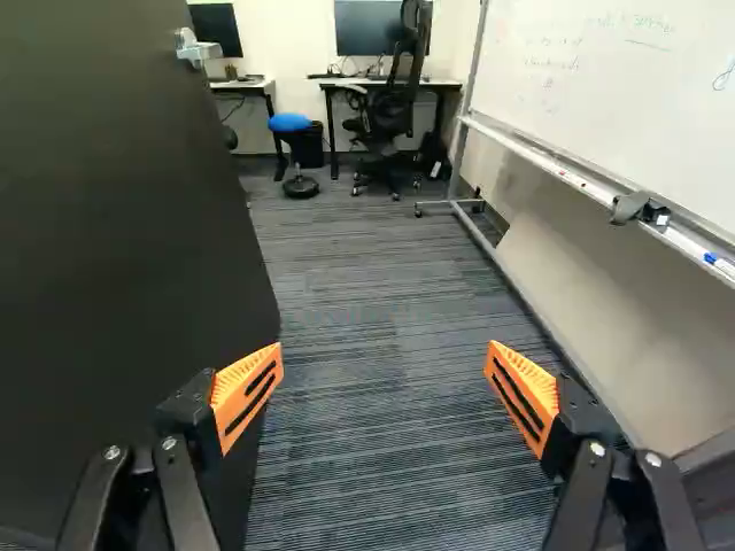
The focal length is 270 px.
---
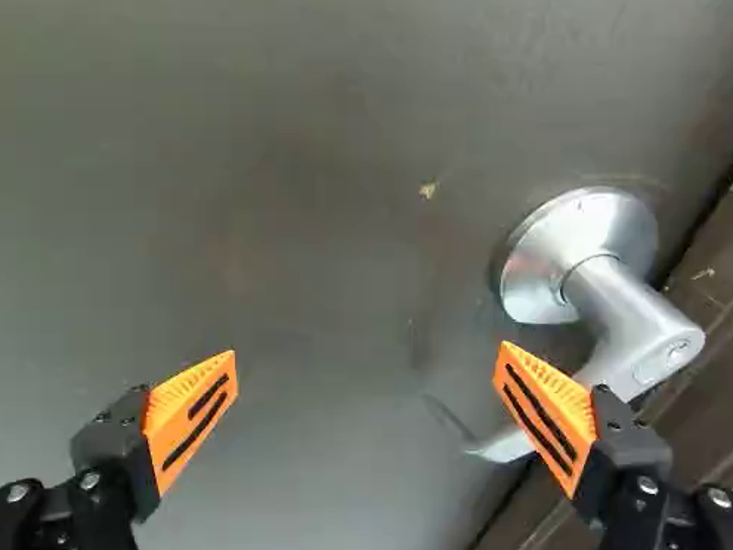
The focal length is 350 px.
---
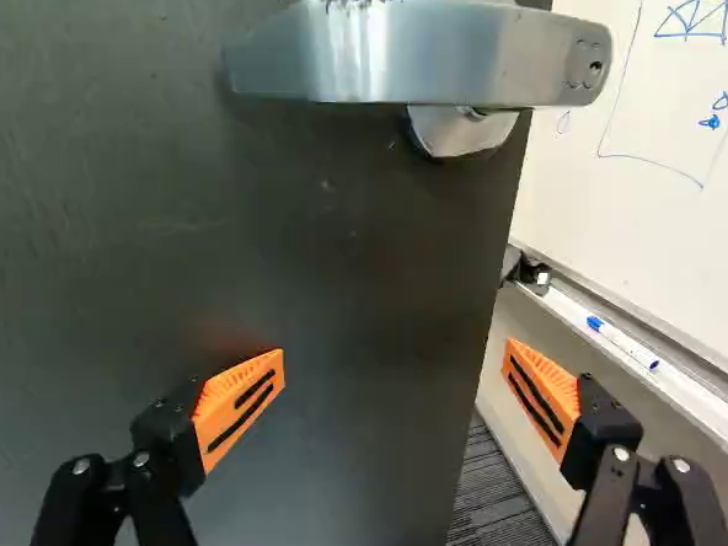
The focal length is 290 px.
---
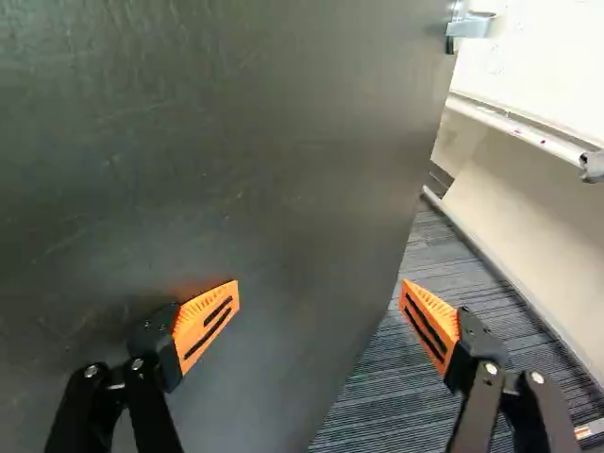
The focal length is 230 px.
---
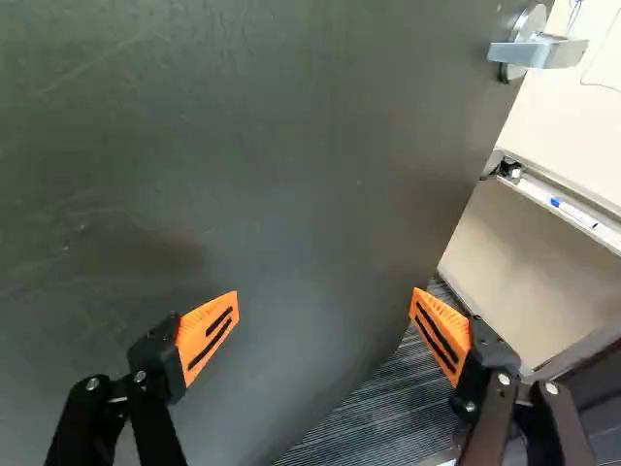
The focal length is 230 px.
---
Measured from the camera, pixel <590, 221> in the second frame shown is 0.18 meters away.
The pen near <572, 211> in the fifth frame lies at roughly 0.58 meters from the camera.
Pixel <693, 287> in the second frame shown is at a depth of 0.19 meters.
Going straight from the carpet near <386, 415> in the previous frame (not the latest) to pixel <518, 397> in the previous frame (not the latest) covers 0.88 meters.
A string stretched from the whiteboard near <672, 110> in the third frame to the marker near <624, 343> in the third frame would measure 0.34 meters.
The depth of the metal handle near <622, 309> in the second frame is 0.16 meters.
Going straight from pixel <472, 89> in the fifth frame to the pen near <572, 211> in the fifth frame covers 0.57 meters.
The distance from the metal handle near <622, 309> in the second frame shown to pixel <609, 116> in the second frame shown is 0.09 meters.
